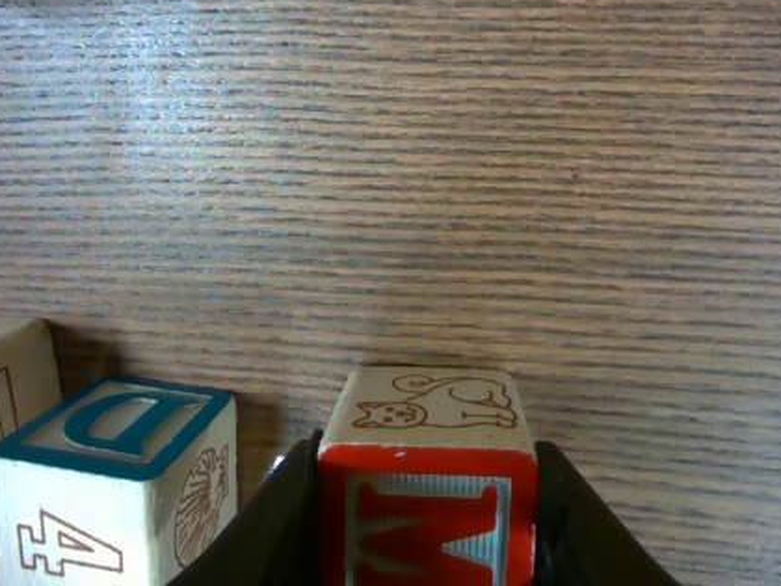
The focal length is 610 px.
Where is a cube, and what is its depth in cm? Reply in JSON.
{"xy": [426, 454], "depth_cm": 8.1}
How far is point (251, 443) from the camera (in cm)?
12.0
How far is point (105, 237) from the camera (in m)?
0.11
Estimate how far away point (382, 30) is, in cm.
9.8
